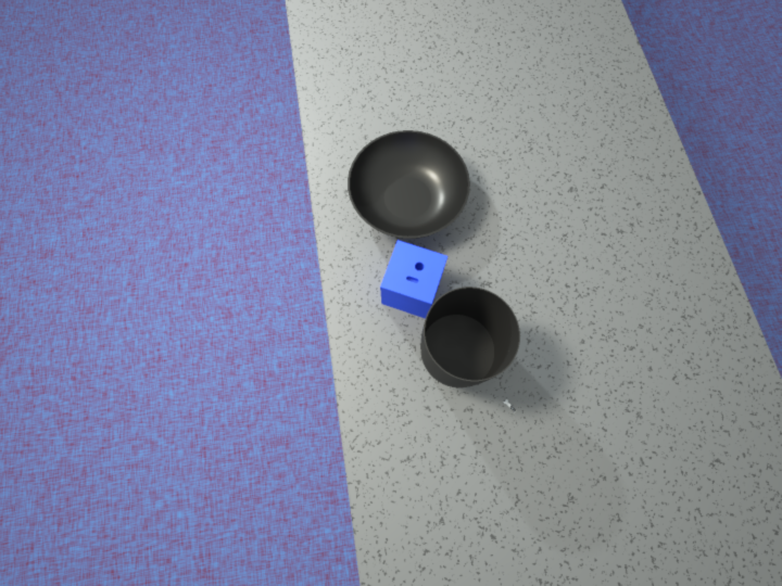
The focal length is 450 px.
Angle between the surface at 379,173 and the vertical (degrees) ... 54
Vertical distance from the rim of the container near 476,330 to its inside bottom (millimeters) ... 109
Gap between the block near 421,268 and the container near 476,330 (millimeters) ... 5
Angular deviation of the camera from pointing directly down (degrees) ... 17
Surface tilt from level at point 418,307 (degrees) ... 90
